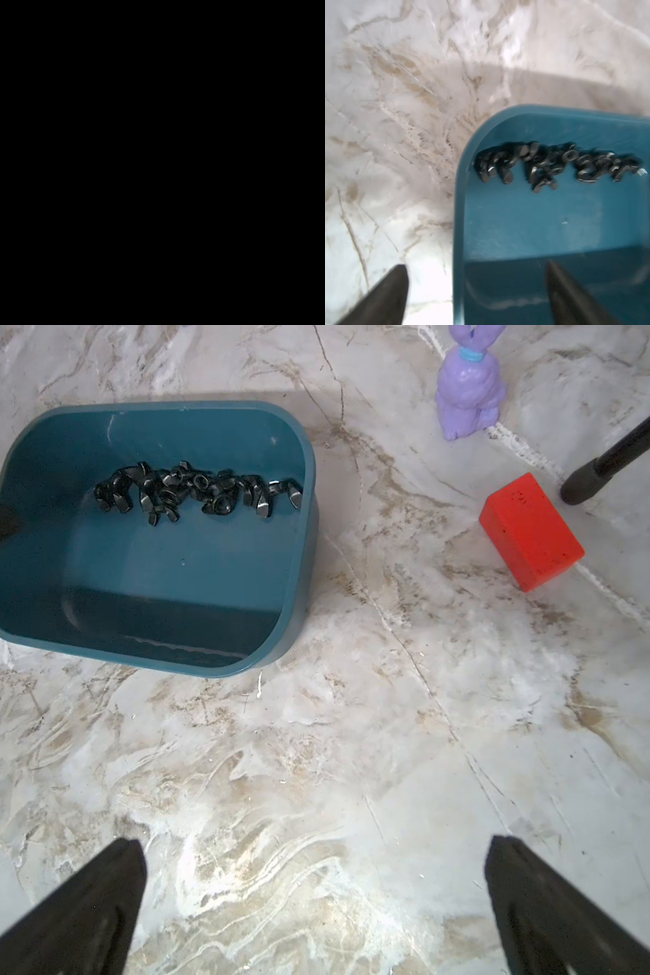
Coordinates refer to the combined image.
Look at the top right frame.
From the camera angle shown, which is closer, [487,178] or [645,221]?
[487,178]

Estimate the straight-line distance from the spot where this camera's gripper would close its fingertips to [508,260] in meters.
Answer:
0.082

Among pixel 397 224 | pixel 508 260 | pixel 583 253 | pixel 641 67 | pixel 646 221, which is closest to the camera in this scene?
pixel 397 224

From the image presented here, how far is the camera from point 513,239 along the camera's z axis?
0.555 feet

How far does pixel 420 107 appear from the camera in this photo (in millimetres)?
157

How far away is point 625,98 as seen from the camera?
0.228 meters

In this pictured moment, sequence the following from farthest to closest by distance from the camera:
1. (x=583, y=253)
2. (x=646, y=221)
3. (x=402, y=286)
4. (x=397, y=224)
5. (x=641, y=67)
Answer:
(x=641, y=67) > (x=646, y=221) > (x=583, y=253) > (x=397, y=224) > (x=402, y=286)

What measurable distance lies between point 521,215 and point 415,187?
0.100 m

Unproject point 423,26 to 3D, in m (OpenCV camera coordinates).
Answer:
(-0.058, -0.113, 0.163)

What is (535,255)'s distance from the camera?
0.175m

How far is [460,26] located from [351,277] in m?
0.221

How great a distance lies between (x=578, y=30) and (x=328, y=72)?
248 millimetres

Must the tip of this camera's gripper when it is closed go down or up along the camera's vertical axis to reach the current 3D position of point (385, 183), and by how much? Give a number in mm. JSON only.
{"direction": "up", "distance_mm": 37}

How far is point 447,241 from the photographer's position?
0.154 metres

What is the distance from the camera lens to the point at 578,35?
0.214 meters

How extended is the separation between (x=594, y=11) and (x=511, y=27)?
11.1 centimetres

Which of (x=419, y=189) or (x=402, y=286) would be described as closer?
(x=402, y=286)

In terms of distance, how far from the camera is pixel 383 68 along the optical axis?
150 mm

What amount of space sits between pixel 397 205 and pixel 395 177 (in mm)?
22

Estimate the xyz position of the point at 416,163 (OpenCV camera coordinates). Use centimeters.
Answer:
(-6.1, 0.1, 15.2)

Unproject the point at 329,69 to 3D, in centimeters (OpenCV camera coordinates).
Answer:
(-12.5, -6.8, 13.8)

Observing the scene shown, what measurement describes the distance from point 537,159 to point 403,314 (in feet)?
0.467

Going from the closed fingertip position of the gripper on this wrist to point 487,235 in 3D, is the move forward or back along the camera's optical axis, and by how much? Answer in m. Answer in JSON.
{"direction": "forward", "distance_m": 0.069}

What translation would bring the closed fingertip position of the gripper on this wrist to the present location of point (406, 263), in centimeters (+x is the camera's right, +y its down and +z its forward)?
(-6.1, 2.4, 5.0)

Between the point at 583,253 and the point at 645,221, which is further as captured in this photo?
the point at 645,221

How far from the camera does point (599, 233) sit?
19.9 centimetres

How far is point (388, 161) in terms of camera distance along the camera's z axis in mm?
146
